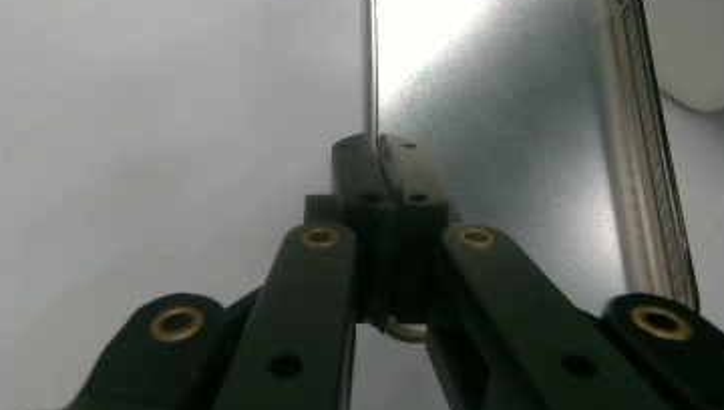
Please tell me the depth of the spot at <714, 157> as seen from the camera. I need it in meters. 0.289 m.
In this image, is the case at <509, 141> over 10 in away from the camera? Nope.
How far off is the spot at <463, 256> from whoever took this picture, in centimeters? 7.4 cm.
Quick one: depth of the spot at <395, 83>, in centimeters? 15.6 cm.
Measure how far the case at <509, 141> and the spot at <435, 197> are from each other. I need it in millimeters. 78 mm.
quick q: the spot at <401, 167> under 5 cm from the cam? Nope.
